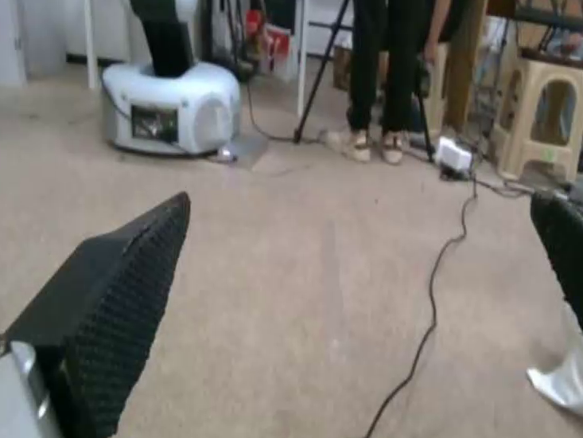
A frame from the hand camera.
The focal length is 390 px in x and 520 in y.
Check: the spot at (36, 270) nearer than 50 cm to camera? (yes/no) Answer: No
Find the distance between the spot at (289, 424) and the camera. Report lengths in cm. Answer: 66.9 cm
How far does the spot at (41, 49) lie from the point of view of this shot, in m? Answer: 2.345 m
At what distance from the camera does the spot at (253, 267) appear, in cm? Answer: 102.4 cm
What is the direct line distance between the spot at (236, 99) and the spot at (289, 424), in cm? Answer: 120.3 cm
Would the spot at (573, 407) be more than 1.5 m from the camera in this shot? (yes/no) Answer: No
